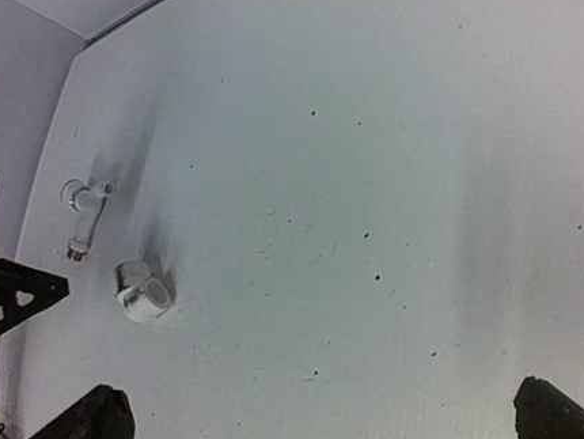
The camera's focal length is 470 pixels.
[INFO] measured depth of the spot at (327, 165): 34 cm
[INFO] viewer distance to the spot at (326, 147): 35 cm
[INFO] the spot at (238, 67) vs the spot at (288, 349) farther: the spot at (238, 67)
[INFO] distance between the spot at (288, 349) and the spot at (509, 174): 19 cm
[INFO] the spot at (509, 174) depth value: 25 cm
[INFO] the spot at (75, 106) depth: 73 cm
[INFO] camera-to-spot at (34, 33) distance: 77 cm
